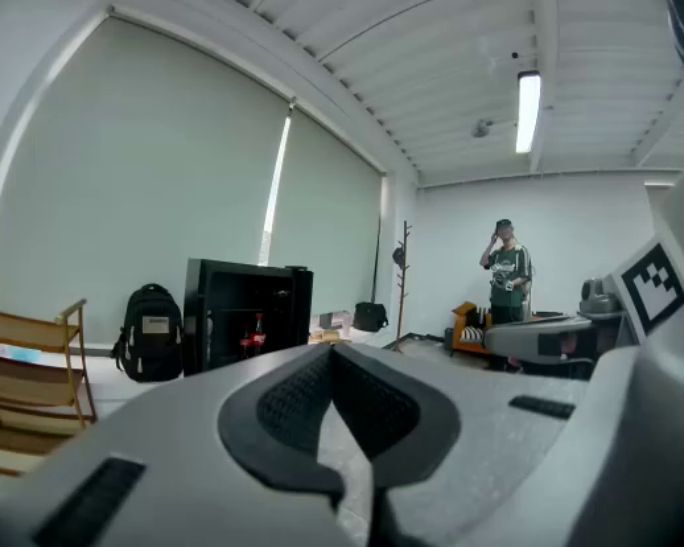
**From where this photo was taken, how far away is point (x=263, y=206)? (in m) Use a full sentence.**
Measured from the camera, point (x=263, y=206) is 1.362 m away.

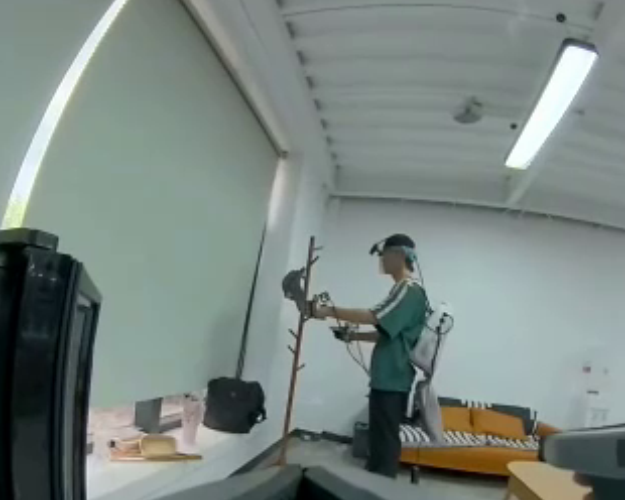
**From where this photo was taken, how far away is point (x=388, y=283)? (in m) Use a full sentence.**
Measured from the camera, point (x=388, y=283) is 3.154 m away.

